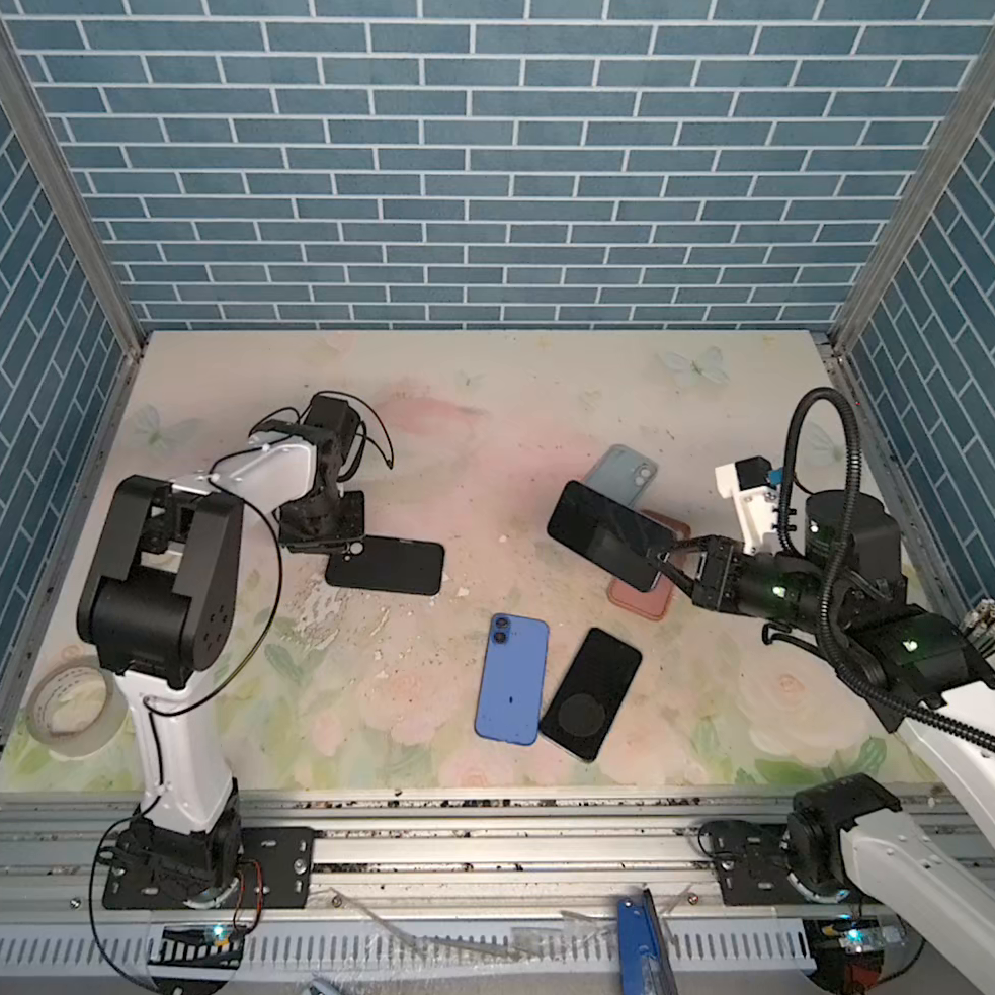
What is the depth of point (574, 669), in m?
0.88
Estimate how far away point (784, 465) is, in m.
0.67
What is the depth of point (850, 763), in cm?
82.0
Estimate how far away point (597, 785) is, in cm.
81.0
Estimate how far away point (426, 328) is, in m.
1.26
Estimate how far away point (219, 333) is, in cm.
124.9
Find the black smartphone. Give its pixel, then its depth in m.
(596, 682), 0.868 m
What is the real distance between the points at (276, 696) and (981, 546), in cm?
90.0
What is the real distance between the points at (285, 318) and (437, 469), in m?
0.39
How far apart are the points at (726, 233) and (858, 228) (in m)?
0.20
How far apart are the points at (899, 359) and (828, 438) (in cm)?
16.7
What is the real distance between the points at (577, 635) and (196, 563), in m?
0.54
